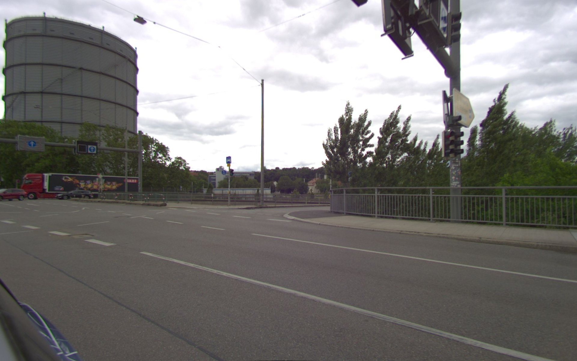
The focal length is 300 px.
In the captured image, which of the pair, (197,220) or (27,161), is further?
(27,161)

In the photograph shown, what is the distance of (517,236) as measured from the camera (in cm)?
822

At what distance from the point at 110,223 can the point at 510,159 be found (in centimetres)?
2330

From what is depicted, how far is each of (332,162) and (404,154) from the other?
277 inches

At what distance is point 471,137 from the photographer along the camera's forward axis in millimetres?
20823

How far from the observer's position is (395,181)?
68.2 ft

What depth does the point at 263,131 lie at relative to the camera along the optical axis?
2867cm

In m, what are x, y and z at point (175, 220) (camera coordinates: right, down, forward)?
(-5.25, 1.93, 14.42)

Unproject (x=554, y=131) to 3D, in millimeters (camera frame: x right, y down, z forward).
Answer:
(49419, -8458, 54742)

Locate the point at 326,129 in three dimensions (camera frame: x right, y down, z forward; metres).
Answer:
(2.47, -2.80, 17.38)

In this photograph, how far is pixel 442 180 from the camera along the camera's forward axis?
3373cm

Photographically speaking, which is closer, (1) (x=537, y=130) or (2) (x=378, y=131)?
(2) (x=378, y=131)

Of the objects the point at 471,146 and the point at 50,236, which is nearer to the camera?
the point at 50,236

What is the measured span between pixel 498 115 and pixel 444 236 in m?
15.9

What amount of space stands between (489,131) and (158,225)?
2057 cm

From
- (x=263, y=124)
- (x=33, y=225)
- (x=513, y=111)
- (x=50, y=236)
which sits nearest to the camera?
(x=50, y=236)

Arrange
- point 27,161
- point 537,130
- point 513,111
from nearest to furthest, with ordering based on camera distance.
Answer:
point 513,111 < point 537,130 < point 27,161

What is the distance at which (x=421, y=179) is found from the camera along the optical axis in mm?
26448

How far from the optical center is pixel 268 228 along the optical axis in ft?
36.6

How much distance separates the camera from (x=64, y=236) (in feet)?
31.6

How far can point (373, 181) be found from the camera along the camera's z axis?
17.5 m

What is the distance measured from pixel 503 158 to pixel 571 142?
50228 millimetres

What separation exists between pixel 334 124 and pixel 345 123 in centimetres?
76
